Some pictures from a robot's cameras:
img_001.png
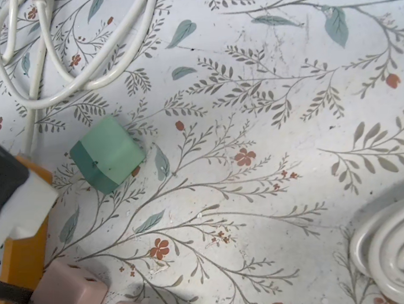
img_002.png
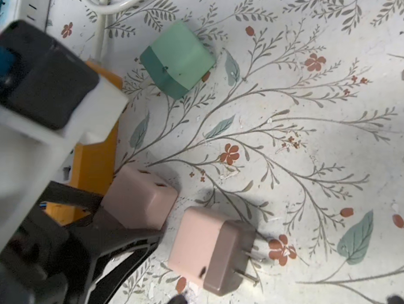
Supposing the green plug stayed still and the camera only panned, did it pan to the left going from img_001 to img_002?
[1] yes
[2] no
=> 1
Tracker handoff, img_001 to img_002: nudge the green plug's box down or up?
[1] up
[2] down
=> 1
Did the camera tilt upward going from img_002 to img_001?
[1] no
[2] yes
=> 2
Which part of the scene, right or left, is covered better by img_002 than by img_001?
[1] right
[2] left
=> 2
